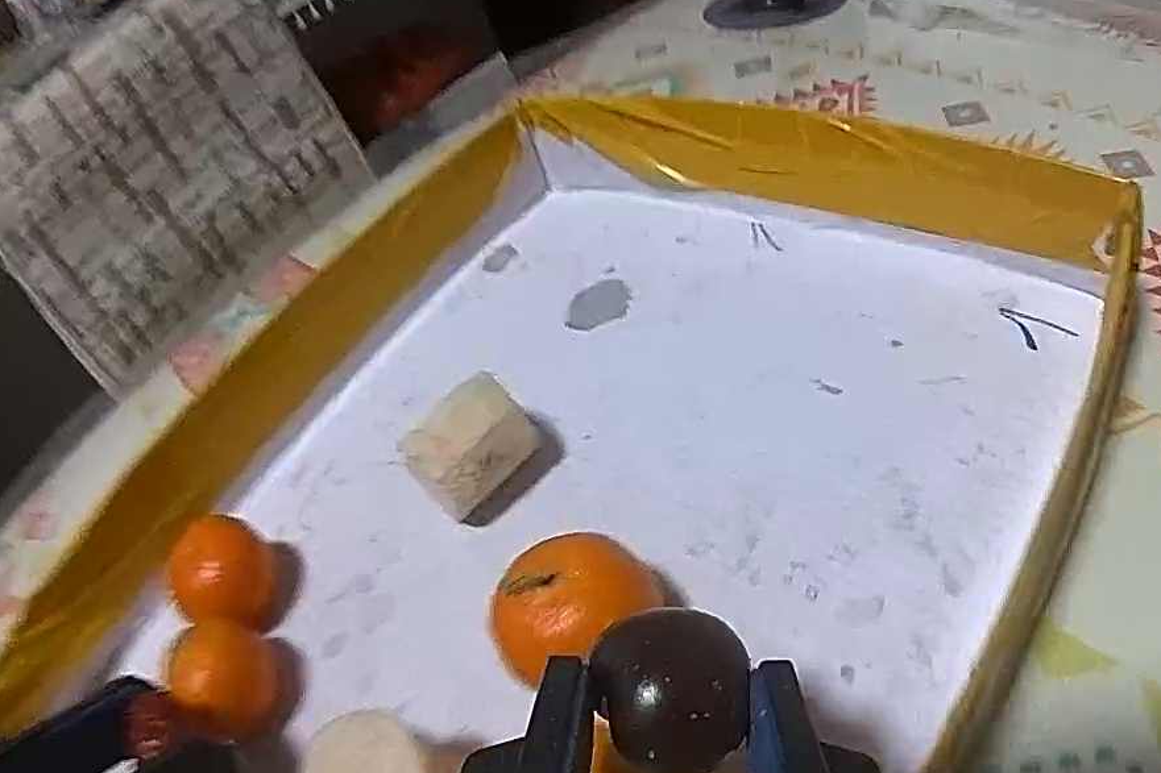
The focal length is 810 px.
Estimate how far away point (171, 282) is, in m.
0.752
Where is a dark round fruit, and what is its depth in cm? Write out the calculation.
Location: (670, 693)
Edges: (644, 611), (708, 772)
Apparent size = √((708 − 644)² + (772 − 611)²) = 173 px
Physical size ≈ 2.7 cm
Distance from the camera = focal length × physical size / apparent size = 810 × 2.7 / 173 = 12.6 cm
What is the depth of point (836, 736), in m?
0.158
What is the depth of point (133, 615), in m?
0.222
